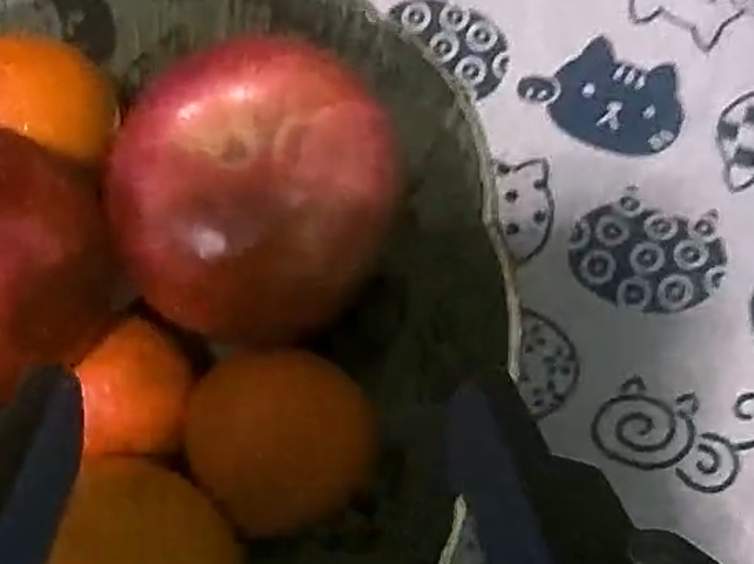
> Give me the width of the bright orange at pixel (280, 435), please. I need it in cm. Leave out the unit.
4
